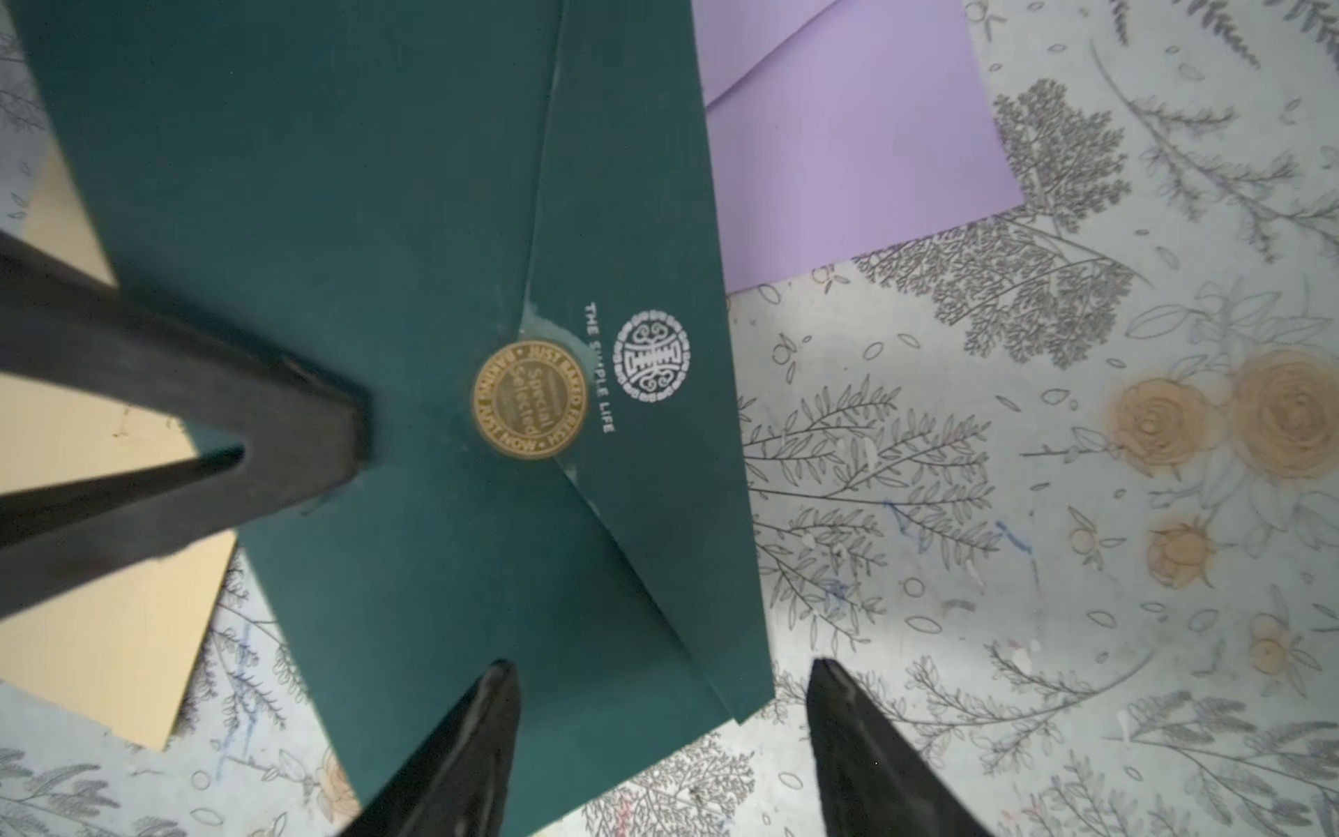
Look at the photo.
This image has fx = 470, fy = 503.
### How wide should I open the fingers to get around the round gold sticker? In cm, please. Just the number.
2.4

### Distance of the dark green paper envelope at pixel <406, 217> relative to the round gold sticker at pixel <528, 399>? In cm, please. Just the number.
3.9

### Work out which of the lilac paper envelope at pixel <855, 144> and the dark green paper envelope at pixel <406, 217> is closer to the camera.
dark green paper envelope

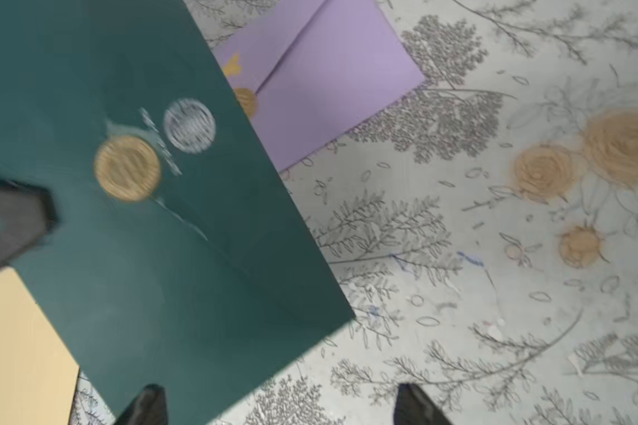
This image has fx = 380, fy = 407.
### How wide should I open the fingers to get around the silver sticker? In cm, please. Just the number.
2.0

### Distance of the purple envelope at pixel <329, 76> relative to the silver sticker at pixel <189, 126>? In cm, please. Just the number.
12.9

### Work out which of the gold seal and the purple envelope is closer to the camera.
gold seal

